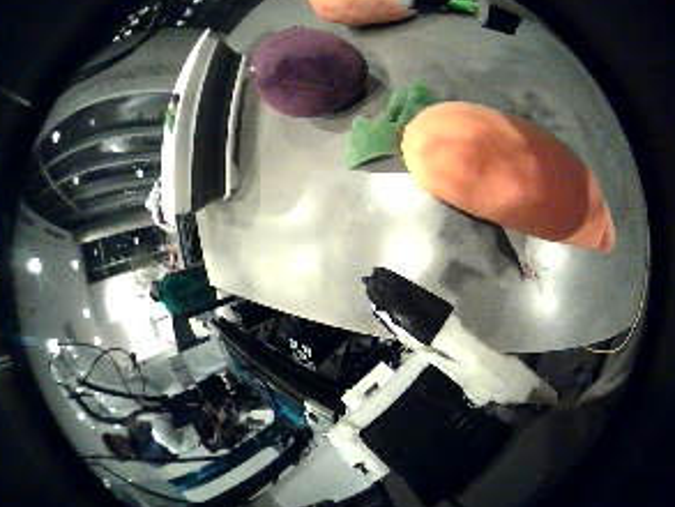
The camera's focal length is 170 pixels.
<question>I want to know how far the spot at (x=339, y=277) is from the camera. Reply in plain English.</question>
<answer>From where the picture was taken, the spot at (x=339, y=277) is about 183 mm away.</answer>
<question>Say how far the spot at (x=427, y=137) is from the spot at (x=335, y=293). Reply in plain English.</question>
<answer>The 3D distance between the spot at (x=427, y=137) and the spot at (x=335, y=293) comes to 167 mm.</answer>
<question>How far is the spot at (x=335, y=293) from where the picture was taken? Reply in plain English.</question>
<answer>The distance from the camera to the spot at (x=335, y=293) is 192 mm.</answer>
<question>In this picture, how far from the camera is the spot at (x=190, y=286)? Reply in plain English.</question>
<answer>The estimated depth of the spot at (x=190, y=286) from the camera is 1500 mm.</answer>
